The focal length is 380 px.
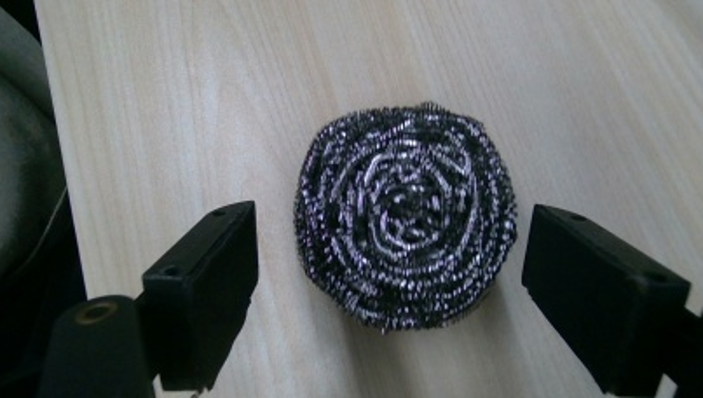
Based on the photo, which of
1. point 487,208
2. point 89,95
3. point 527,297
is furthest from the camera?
point 89,95

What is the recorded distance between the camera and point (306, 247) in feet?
0.31

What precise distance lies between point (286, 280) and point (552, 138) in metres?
0.10

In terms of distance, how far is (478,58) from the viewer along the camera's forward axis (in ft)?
0.43

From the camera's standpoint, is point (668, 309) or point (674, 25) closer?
point (668, 309)

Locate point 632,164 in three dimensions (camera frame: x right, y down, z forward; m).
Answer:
(0.091, -0.011, 0.121)

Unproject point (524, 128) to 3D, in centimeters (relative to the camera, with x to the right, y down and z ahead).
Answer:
(5.8, -2.4, 12.7)

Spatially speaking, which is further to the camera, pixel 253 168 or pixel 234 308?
pixel 253 168

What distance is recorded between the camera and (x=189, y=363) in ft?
0.22

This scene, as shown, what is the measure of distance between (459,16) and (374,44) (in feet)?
0.10

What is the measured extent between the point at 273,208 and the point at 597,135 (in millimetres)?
112

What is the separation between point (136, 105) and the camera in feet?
0.47

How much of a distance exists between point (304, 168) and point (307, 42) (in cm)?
6.6

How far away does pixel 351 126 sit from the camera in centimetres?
9.6

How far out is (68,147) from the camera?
14.4 cm

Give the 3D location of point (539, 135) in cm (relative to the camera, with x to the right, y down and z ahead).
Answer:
(6.3, -2.1, 12.6)

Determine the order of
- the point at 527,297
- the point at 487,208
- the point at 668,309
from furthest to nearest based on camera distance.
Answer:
the point at 527,297, the point at 487,208, the point at 668,309

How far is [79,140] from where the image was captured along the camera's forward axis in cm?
14.4

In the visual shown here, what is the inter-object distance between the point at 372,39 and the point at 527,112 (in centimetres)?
6.0

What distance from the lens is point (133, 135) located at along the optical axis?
0.467 ft

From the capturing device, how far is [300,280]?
129mm

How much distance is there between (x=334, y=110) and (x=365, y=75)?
0.67 inches
